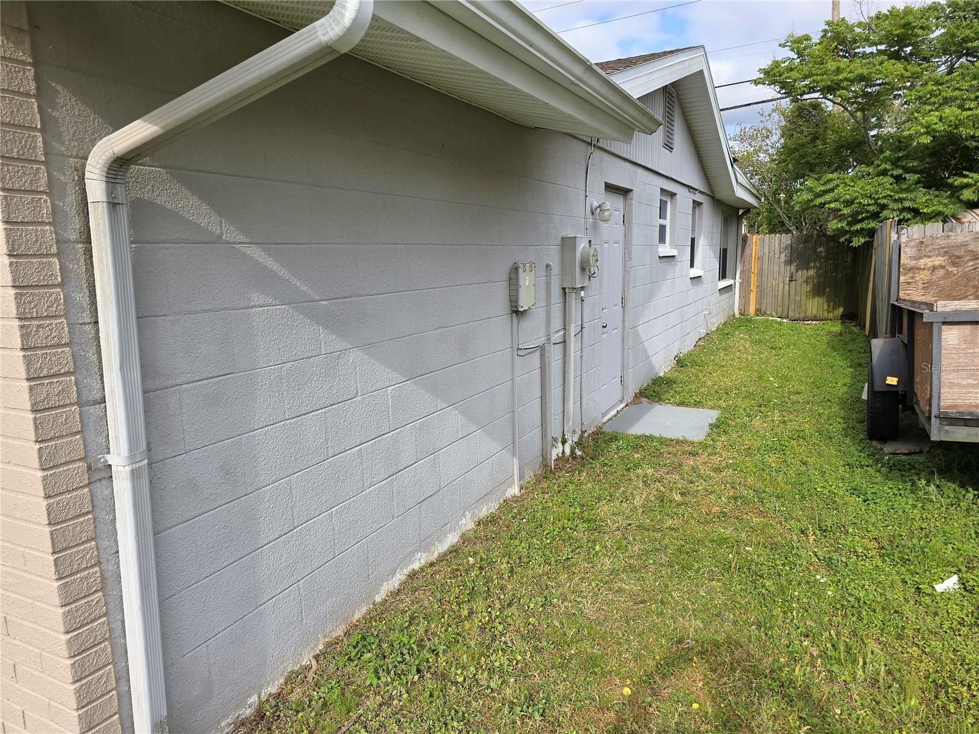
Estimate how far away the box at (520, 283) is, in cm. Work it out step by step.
Opposite edges: (521, 262), (522, 312)
Physical span ≈ 30.4 cm
Span in the image = √((522 − 521)² + (312 − 262)²) = 50 px
Focal length ≈ 650 px
Distance from the camera = focal length × physical span / span in the image = 650 × 30.4 / 50 = 395.2 cm
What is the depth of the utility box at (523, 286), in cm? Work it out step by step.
Opposite edges: (521, 261), (522, 312)
Physical span ≈ 30.4 cm
Span in the image = √((522 − 521)² + (312 − 261)²) = 51 px
Distance from the camera = focal length × physical span / span in the image = 650 × 30.4 / 51 = 387.5 cm
